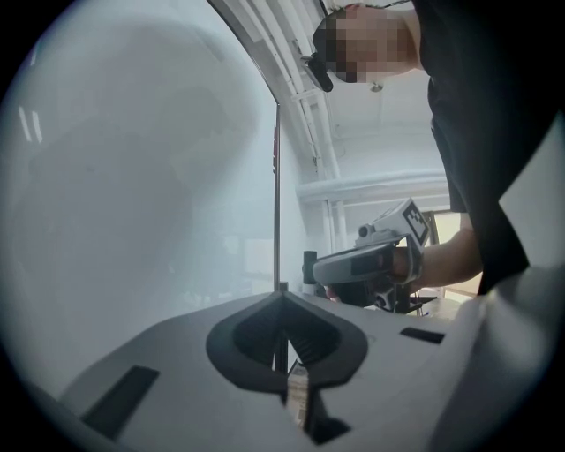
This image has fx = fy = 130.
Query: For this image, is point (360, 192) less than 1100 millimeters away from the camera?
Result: No
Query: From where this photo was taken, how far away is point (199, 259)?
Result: 11.6 centimeters, roughly.
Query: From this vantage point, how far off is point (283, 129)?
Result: I'd estimate 143.3 centimeters.
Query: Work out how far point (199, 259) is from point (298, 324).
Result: 10.6 centimeters
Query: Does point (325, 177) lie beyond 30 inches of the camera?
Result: Yes
